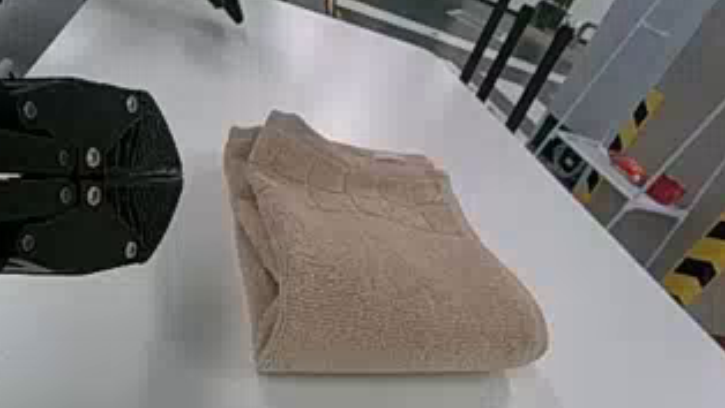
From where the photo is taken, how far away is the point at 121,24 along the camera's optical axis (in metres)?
0.532

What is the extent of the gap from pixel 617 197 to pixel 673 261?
404 mm

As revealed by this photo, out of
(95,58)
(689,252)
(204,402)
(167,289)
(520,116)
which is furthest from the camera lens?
(520,116)

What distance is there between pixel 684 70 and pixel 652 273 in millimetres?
902

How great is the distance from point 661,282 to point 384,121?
200.5 cm

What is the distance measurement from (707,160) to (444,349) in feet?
7.308

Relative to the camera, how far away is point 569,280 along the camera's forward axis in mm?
455

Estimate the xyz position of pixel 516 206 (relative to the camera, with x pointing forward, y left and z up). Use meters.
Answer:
(0.545, -0.165, -0.002)

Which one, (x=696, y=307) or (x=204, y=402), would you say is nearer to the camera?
(x=204, y=402)

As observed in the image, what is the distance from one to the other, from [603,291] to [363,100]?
347mm

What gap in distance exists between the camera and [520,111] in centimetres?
238.8

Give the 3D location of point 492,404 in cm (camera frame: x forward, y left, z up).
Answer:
(29.8, -7.5, -11.6)

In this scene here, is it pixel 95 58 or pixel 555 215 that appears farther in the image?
pixel 555 215

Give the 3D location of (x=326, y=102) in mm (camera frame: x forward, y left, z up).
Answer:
(578, 42, 119)

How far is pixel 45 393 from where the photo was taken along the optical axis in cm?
20.3

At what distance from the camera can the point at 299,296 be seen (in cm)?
23.3

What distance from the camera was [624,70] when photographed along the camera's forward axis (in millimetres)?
2447

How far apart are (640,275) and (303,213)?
40.0 centimetres

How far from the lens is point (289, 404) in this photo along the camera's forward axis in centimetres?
24.5

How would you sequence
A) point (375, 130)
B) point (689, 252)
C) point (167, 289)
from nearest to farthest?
point (167, 289)
point (375, 130)
point (689, 252)

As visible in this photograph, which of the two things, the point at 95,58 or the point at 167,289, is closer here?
the point at 167,289

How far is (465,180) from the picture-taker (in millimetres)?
547

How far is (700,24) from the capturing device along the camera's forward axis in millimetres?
2142
